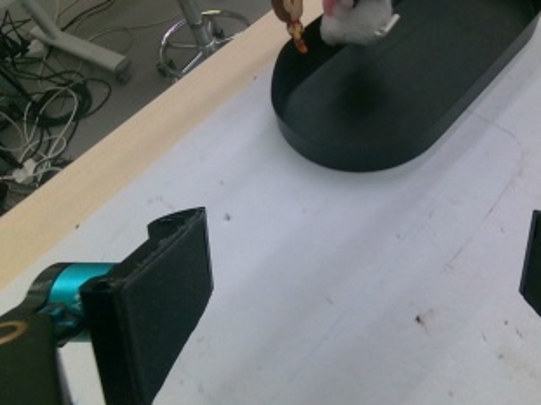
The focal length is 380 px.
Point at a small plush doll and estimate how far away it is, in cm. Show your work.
Position in the image: (357, 21)
Opposite edges: (322, 22), (394, 22)
Apparent size = 394 − 322 = 72 px
Real size ≈ 5.9 cm
Depth = focal length × real size / apparent size = 380 × 5.9 / 72 = 31.1 cm
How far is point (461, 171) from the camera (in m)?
0.28
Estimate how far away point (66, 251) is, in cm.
28.5
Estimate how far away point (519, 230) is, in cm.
25.6
